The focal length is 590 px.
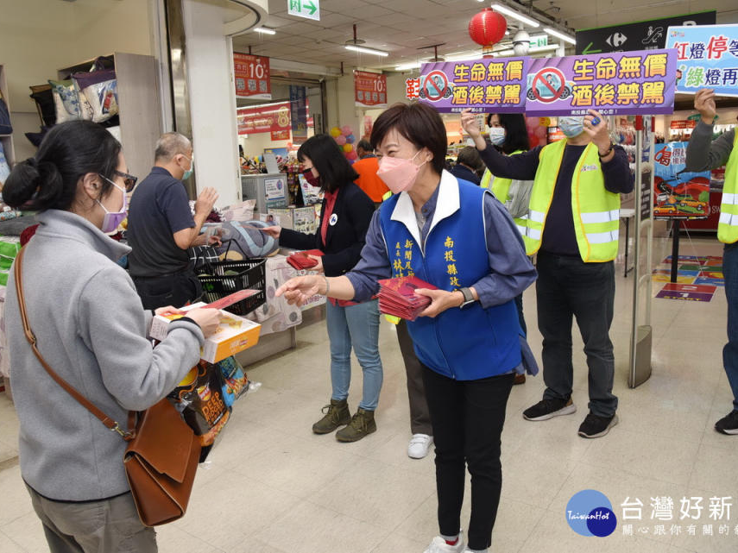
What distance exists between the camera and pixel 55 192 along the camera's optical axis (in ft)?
4.46

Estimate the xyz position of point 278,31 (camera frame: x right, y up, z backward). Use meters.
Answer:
(-1.73, 4.67, -11.19)

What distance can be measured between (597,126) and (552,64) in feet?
1.95

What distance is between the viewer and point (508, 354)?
202 cm

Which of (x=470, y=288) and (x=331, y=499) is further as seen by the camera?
(x=331, y=499)

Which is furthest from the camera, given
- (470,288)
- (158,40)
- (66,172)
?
(158,40)

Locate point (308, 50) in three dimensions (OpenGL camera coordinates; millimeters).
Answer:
(-1355, 5069, -13184)

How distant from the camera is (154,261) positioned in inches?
126

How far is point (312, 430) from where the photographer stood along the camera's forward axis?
358cm

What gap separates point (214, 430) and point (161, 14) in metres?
4.19

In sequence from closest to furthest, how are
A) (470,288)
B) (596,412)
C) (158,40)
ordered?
1. (470,288)
2. (596,412)
3. (158,40)

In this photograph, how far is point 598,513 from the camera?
261 cm

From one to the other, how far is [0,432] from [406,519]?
2.77m

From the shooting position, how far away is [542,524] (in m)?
2.57

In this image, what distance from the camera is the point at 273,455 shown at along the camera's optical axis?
10.9ft

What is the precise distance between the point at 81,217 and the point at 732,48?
3.03m

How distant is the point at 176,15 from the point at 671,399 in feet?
15.0

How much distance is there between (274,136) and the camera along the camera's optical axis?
49.2ft

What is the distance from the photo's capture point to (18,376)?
54.4 inches

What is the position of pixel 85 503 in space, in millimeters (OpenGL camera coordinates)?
(-675, -541, -1394)

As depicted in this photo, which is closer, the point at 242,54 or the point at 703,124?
the point at 703,124

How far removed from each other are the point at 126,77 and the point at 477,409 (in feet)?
13.4

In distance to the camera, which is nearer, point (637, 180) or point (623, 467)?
point (623, 467)
